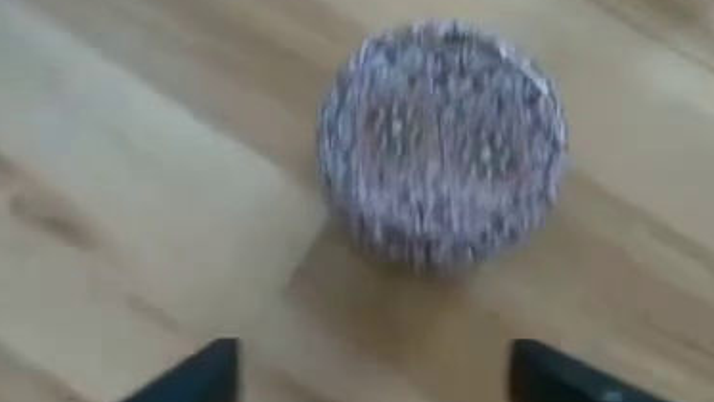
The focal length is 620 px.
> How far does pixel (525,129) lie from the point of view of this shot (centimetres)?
15.2cm
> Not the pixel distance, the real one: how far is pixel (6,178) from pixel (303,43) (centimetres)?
10.3cm
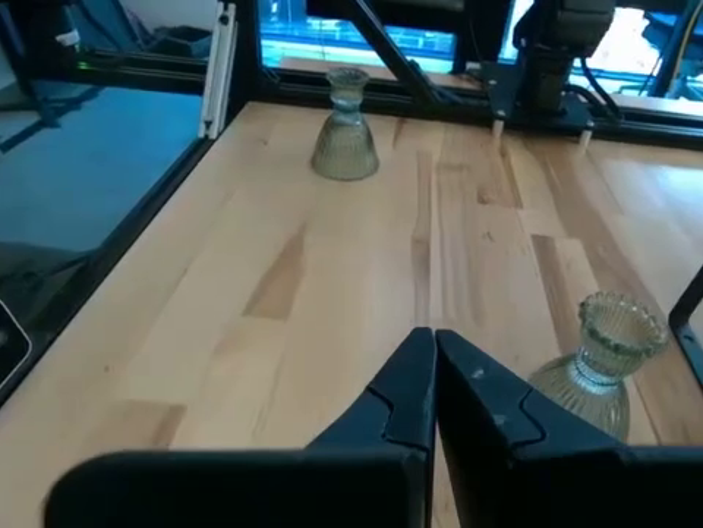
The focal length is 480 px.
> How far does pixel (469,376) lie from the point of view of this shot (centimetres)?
7.7cm
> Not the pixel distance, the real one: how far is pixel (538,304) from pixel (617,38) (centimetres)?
335.4cm
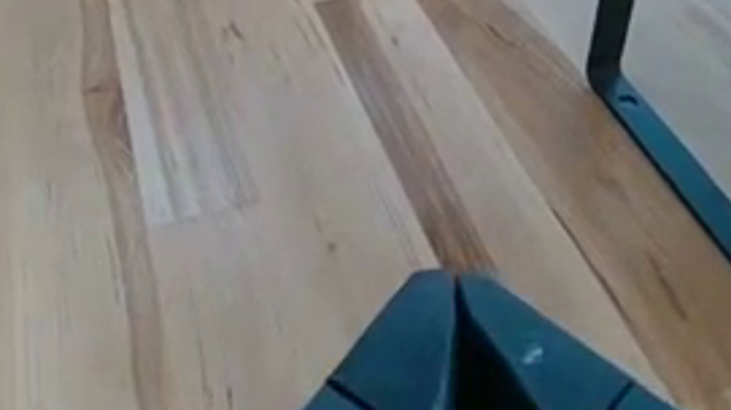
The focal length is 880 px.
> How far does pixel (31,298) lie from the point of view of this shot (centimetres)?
27.7cm
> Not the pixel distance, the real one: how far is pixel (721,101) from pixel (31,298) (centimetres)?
25.6cm
